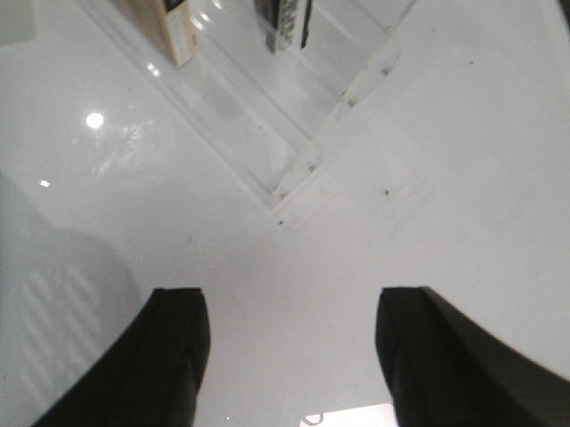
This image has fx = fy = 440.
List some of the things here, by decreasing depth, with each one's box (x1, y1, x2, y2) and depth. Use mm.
- clear acrylic organizer: [78, 0, 414, 206]; 375 mm
- brown cardboard box: [115, 0, 196, 67]; 324 mm

